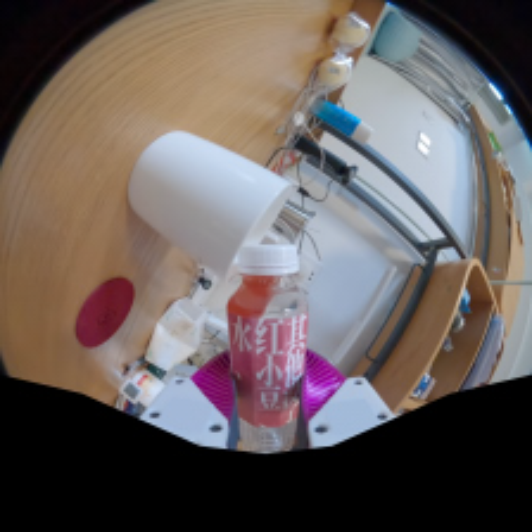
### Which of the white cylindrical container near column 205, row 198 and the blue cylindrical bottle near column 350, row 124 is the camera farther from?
the blue cylindrical bottle

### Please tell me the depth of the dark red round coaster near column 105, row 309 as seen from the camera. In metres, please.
0.142 m

